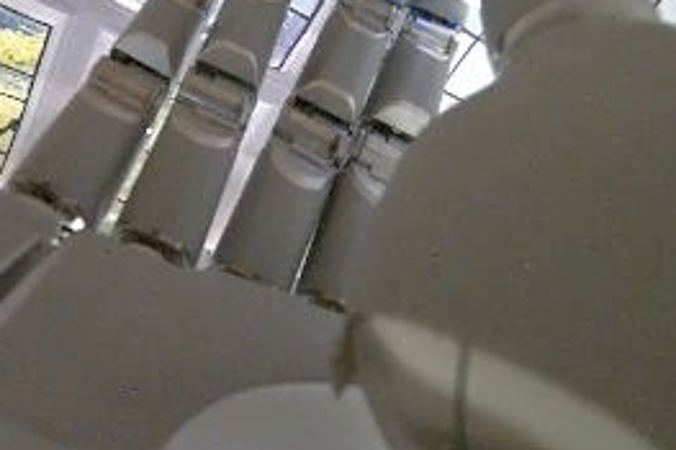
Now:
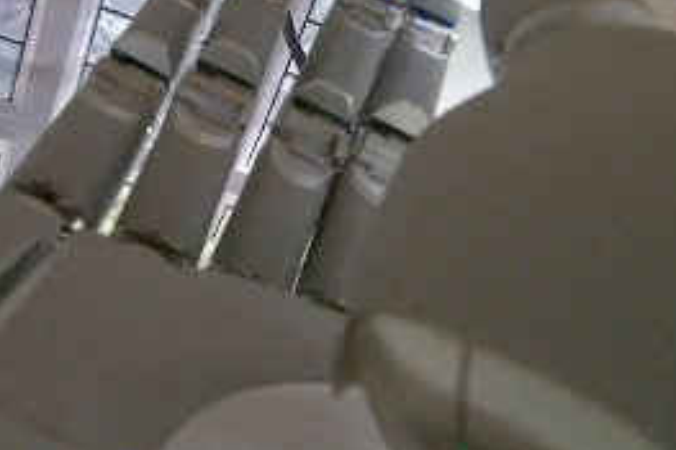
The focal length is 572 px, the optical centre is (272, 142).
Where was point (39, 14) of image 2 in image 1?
out of view
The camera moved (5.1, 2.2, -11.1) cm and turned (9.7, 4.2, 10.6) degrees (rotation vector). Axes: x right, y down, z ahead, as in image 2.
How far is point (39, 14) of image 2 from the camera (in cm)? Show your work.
Match in image 1: out of view, so can't triangulate
Depth ≈ 62.5 cm
